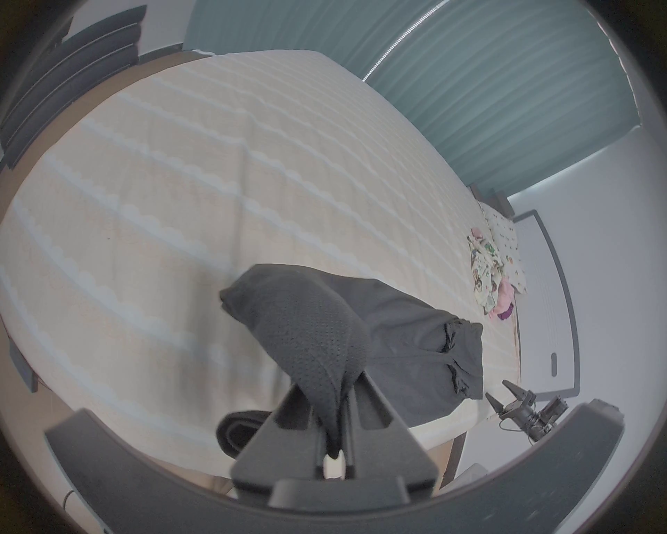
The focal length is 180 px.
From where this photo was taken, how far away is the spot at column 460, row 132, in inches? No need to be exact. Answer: 40
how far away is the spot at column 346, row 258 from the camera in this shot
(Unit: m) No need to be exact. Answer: 0.24
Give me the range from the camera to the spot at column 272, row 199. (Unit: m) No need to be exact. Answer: 0.20
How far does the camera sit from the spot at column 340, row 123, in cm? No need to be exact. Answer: 36
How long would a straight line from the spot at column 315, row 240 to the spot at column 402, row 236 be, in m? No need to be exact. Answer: 0.19
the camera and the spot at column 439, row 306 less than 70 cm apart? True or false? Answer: True.
